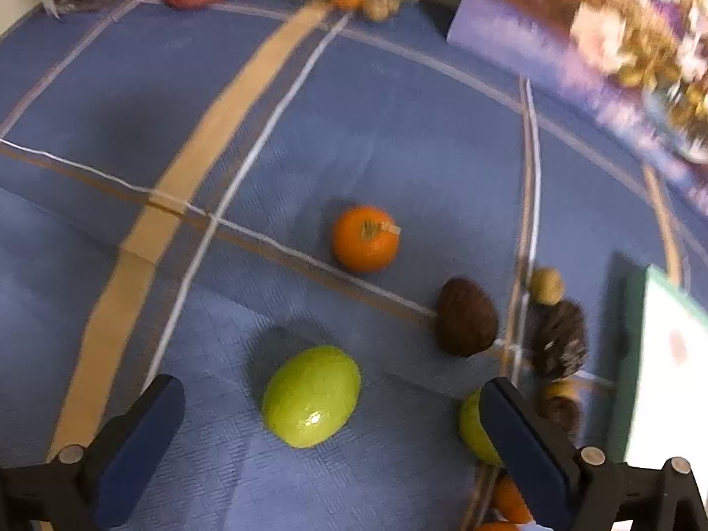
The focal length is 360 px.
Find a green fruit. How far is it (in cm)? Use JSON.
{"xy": [311, 397], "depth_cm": 14.0}
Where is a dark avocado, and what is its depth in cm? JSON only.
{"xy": [467, 317], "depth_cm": 17.1}
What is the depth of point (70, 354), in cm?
15.3
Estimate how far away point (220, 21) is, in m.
0.27
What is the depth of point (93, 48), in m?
0.24
